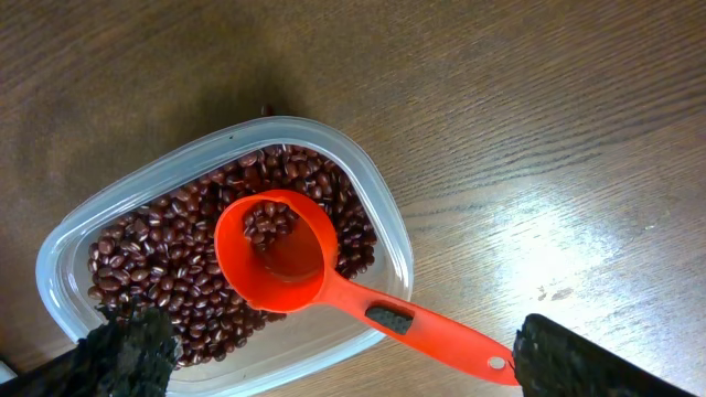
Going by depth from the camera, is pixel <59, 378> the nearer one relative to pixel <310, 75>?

Yes

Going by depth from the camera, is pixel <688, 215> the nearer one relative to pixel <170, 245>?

No

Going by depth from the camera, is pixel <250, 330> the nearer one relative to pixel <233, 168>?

No

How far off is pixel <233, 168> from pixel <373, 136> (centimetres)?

8.4 centimeters

